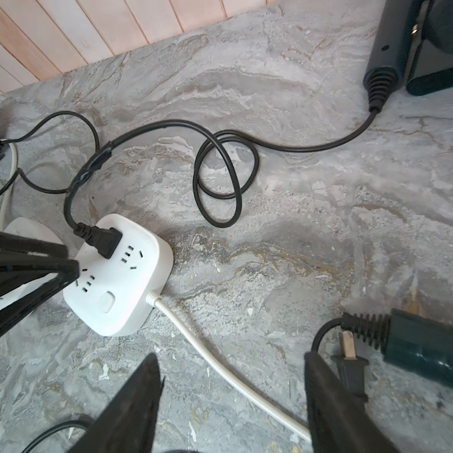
Cutting away the image from the top down, is the black two-prong plug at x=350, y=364 gone before the power strip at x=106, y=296? Return JSON.
Answer: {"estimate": "no"}
If the picture were mirrored top-to-bottom, would the black two-prong plug then sit nearer the bottom edge than the power strip? Return JSON.
Answer: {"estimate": "no"}
A vertical line sweeps across the photo from right to left. Which does it reach last, the black two-prong plug or the power strip? Return JSON.
Answer: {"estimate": "the power strip"}
If an object sitting exactly at the photo's centre swapped places with the black two-prong plug, which way would the black two-prong plug move, right or left? Return JSON.
Answer: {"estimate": "left"}
If you faced the camera, which of your ears, right or left, would be nearer to the power strip? Return JSON.
Answer: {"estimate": "right"}
